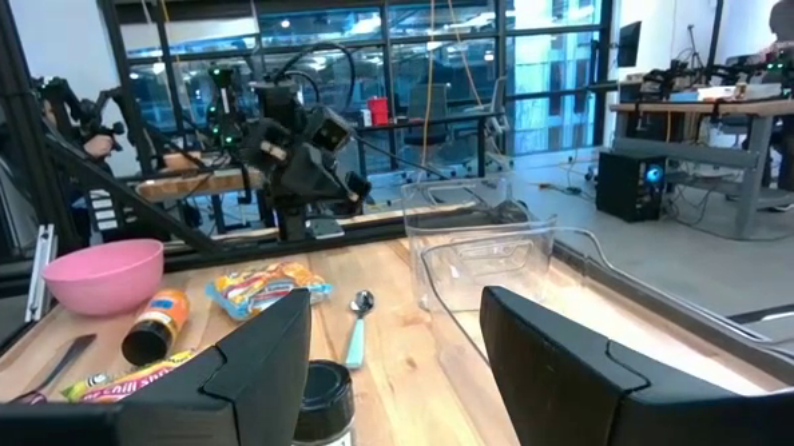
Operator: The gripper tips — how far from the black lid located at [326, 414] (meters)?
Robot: 0.141 meters
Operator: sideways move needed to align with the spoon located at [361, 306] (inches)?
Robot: left 0.6 inches
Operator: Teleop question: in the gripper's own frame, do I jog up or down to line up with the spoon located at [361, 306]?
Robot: down
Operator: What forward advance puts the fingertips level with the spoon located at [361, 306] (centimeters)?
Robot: 38.2 centimeters
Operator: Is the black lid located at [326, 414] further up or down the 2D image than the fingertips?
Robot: down
